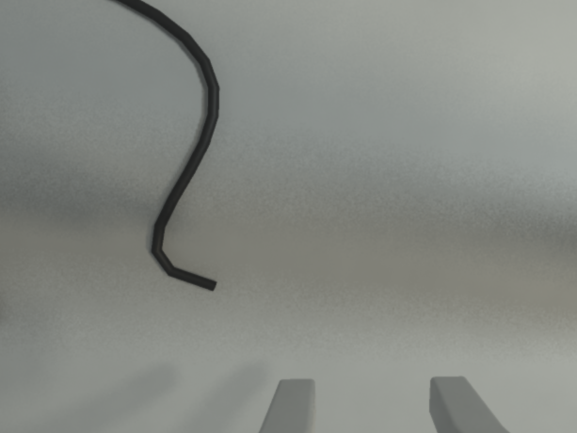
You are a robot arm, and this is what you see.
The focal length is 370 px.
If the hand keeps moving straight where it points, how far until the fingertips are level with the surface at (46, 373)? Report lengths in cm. 10.6 cm from the fingertips.
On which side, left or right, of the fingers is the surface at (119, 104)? Looks like left.
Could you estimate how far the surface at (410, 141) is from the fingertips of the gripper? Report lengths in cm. Close to 12.9 cm.
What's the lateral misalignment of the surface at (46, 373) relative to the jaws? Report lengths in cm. It comes to 17.6 cm left.
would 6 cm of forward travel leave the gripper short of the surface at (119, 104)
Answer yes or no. yes
